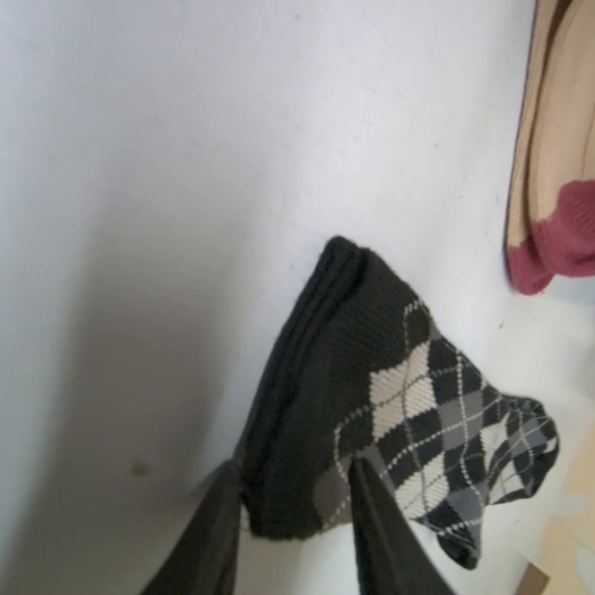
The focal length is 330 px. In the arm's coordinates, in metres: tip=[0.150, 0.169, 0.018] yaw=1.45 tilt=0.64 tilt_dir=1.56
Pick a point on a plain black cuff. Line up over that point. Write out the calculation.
Plain black cuff: at (297, 479)
Spot straight below the gripper: (283, 470)
Error right in the image ≈ 0.005 m
Error up in the image ≈ -0.005 m
Image right, in the arm's axes = (cos(yaw), sin(yaw)) = (cos(1.45), sin(1.45)) = (0.121, 0.993)
Image up, in the arm's axes = (-sin(yaw), cos(yaw)) = (-0.993, 0.121)
Move = error right × image right + error up × image up = 0.005 × (0.121, 0.993) + (-0.005) × (-0.993, 0.121) = (0.006, 0.004) m
New position = tip + move = (0.150, 0.169) + (0.006, 0.004) = (0.156, 0.173) m
Length of the move = √(0.006² + 0.004²) = 0.007 m
Lined up to begin with (within 0.02 m)? 0.007 < 0.02, so yes
